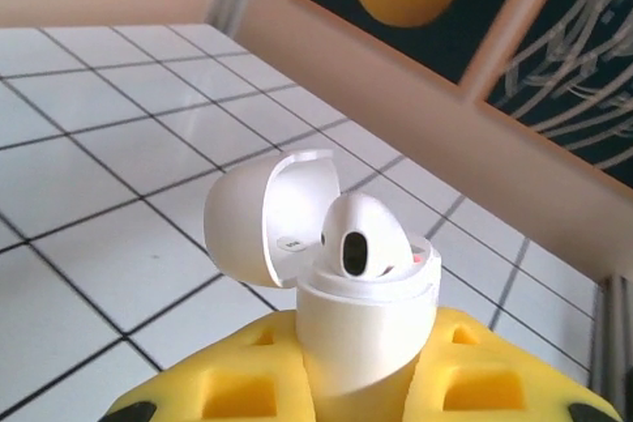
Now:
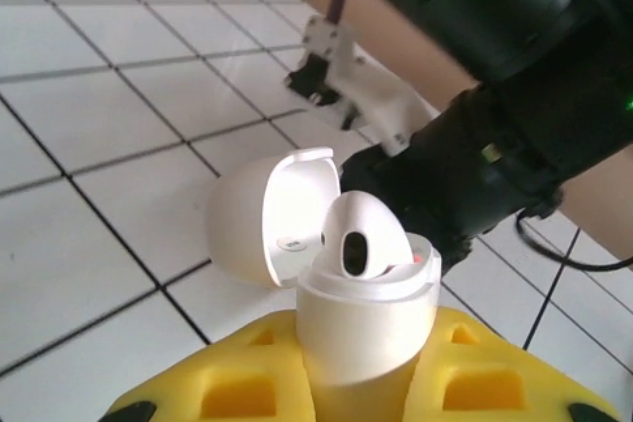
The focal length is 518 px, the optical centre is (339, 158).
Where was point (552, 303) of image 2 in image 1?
[505, 311]
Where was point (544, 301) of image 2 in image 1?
[497, 308]
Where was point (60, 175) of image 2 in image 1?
[21, 242]
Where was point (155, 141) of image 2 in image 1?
[112, 200]
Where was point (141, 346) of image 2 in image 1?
[109, 394]
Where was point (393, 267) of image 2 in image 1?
moved
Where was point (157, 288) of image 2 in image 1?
[121, 337]
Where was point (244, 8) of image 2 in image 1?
[191, 65]
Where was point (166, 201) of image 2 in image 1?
[125, 255]
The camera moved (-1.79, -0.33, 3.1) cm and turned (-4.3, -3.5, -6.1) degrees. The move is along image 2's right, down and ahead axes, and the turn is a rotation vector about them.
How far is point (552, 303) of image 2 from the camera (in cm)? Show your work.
Same point in image 1: (505, 311)
Lens distortion: small
Without the rotation = (505, 311) rotated by (4.3, 3.5, 6.1) degrees = (521, 291)
Parallax in x = 521 - 552 = -31 px
Pixels from centre = 521 - 339 = 182 px
Depth = (focal length * move right - pixels from centre * move ahead) / parallax = (518 * (-1.79) - 182 * 3.1) / (-31) = (-927.22 - 564.2) / (-31) = -1491.42 / (-31) = 48.1 cm
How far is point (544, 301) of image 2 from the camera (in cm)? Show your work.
Same point in image 1: (497, 308)
Lens distortion: small
Without the rotation = (497, 308) rotated by (4.3, 3.5, 6.1) degrees = (514, 287)
Parallax in x = 514 - 544 = -30 px
Pixels from centre = 514 - 339 = 175 px
Depth = (focal length * move right - pixels from centre * move ahead) / parallax = (518 * (-1.79) - 175 * 3.1) / (-30) = (-927.22 - 542.5) / (-30) = -1469.72 / (-30) = 49.0 cm
